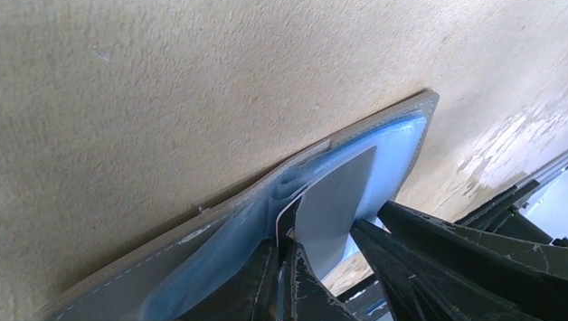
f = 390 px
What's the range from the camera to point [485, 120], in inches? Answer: 9.3
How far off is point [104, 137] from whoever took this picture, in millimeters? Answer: 87
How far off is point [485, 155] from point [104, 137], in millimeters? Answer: 280
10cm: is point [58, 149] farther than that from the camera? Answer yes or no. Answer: no
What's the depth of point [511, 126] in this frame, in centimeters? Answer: 28.2
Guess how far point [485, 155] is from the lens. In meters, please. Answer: 0.289
